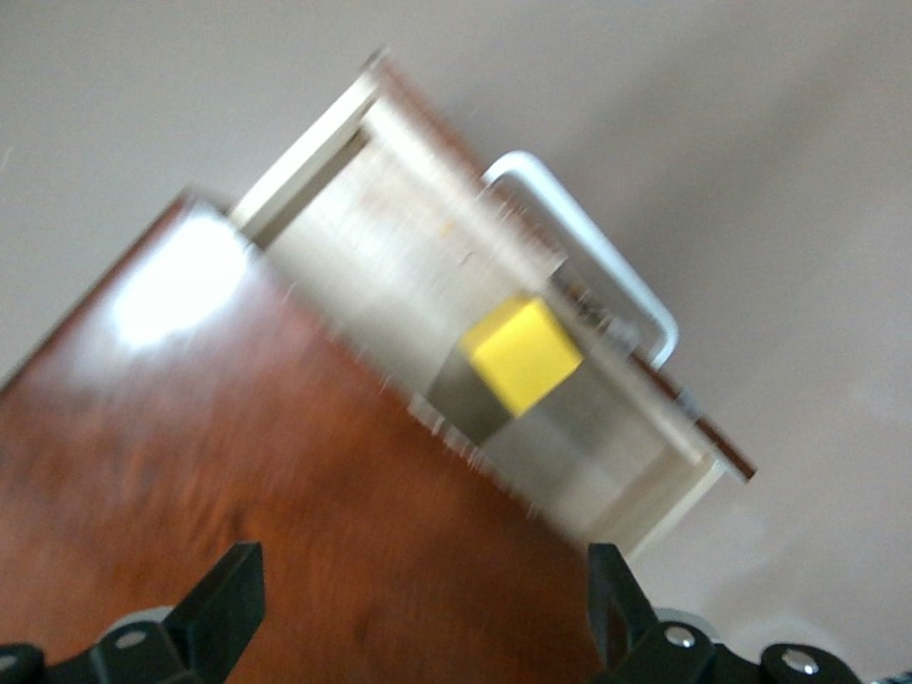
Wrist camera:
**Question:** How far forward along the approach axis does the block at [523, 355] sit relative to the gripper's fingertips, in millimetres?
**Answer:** 166 mm

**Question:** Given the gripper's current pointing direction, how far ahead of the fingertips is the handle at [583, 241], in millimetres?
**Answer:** 186 mm

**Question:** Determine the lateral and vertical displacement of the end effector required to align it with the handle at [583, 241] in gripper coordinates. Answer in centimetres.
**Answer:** right: 8.6 cm, then up: 11.2 cm

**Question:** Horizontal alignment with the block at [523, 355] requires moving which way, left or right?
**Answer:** right

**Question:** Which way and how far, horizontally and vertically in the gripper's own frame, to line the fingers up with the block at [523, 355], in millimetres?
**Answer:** right: 47 mm, then up: 44 mm

